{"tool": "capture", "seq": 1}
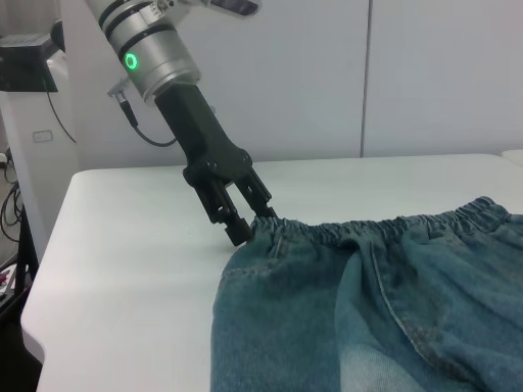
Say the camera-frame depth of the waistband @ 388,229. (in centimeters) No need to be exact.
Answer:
54 cm
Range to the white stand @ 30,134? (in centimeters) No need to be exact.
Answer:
166 cm
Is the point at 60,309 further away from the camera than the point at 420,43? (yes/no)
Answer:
no
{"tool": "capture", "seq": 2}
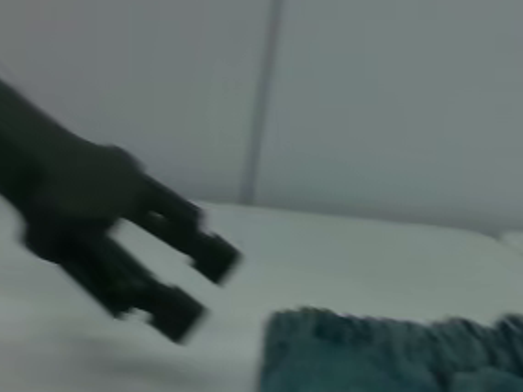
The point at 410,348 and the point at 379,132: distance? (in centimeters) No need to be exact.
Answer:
40 cm
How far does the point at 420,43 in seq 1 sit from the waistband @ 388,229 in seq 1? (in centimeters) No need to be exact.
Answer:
41 cm
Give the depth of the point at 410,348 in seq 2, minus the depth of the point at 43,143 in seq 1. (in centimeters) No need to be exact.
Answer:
-121 cm
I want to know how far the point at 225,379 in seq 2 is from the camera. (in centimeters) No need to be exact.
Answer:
51 cm
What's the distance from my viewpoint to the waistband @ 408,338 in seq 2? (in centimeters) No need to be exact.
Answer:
46 cm
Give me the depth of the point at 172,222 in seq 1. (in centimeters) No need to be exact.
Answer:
66 cm
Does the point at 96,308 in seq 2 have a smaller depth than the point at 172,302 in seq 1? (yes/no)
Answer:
no
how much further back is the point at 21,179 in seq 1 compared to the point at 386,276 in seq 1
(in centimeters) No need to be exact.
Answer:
122 cm
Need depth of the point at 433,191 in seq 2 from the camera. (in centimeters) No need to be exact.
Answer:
87 cm
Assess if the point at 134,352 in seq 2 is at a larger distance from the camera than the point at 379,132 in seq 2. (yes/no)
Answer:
no
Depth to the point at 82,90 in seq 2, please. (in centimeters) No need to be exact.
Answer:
79 cm
